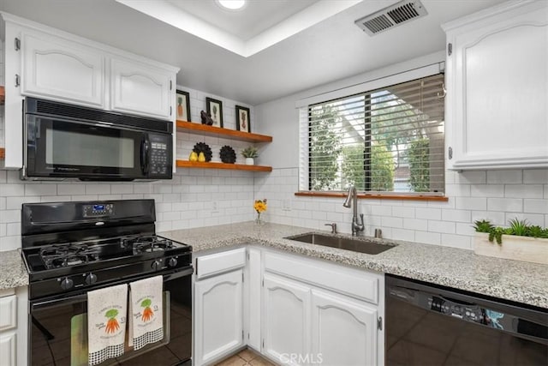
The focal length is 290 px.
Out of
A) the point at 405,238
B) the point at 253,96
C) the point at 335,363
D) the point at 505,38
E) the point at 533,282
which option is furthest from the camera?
the point at 253,96

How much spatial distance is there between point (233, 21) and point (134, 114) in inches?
34.5

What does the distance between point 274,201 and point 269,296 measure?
109 cm

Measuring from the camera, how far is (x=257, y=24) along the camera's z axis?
69.9 inches

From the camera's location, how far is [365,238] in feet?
6.90

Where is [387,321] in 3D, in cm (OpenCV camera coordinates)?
(56, 68, 144)

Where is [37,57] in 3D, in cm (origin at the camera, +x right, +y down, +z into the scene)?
(-127, -67, 158)

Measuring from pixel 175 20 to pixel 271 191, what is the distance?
173 cm

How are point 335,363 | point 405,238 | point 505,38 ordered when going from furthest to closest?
1. point 405,238
2. point 335,363
3. point 505,38

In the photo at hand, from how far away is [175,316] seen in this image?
1.70 metres

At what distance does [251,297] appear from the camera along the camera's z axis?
2.11 meters

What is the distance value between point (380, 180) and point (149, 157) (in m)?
1.67

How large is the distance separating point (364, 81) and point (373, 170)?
69 centimetres

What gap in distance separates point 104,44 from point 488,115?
2.19 meters

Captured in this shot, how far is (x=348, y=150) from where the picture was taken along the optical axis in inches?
95.5

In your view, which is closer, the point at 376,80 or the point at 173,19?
the point at 173,19

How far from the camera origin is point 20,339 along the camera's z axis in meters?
1.28

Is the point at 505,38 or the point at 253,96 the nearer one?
the point at 505,38

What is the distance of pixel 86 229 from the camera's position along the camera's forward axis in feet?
6.26

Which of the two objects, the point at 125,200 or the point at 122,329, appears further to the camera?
the point at 125,200

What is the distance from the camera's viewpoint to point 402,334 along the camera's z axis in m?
1.39

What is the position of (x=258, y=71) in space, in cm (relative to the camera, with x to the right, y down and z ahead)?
(-12, -84, 220)

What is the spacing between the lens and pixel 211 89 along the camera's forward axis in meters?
2.59
